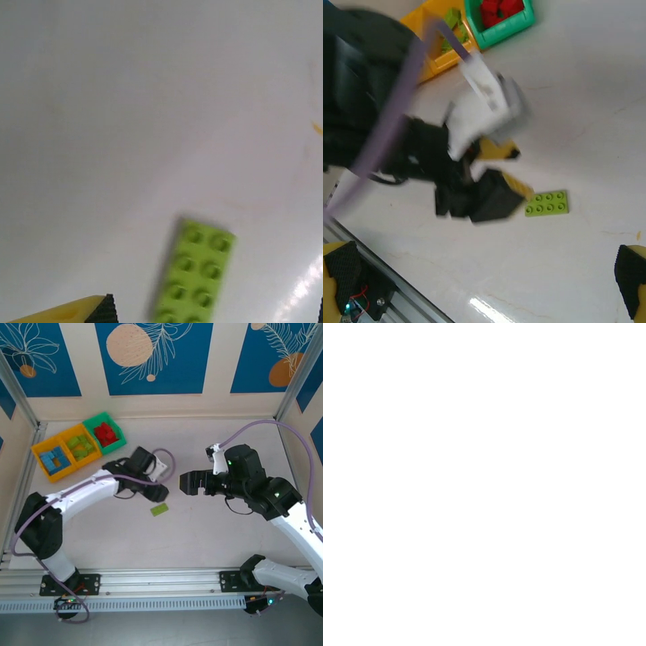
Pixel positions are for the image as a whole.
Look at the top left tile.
Measure how far the lone lime-green lego at <193, 279> is from the gripper's fingertips.
Answer:
The lone lime-green lego at <193, 279> sits 10.7 centimetres from the gripper's fingertips.
